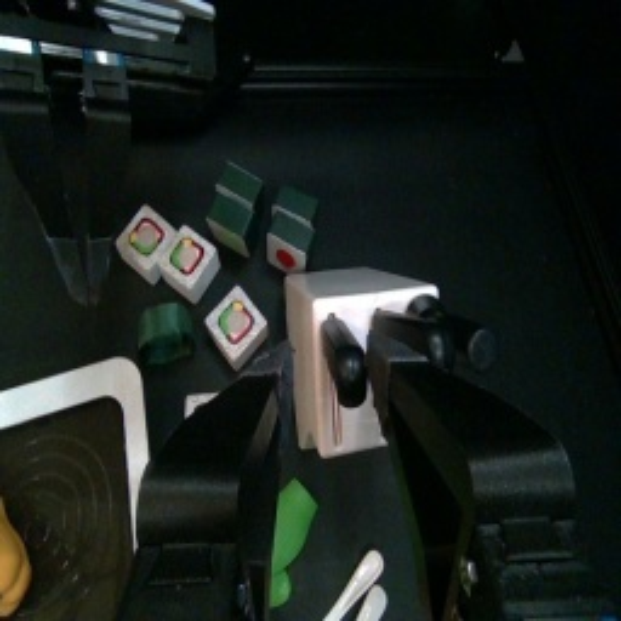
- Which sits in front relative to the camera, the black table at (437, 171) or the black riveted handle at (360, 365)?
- In this photo, of the black table at (437, 171) and the black riveted handle at (360, 365), the one closer to the camera is the black riveted handle.
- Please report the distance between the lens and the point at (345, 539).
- The point at (345, 539) is at a depth of 0.279 metres.
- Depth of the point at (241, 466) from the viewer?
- Looking through the camera, the point at (241, 466) is about 0.078 metres away.
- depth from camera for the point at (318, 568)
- The point at (318, 568) sits 0.270 metres from the camera.
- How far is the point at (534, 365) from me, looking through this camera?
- The point at (534, 365) appears at a camera distance of 0.342 metres.
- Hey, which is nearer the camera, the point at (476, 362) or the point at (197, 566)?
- Measured from the camera, the closer of the point at (476, 362) and the point at (197, 566) is the point at (197, 566).
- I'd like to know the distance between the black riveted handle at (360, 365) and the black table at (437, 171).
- Measured in 3D, the distance from the black riveted handle at (360, 365) to the black table at (437, 171) is 0.313 metres.
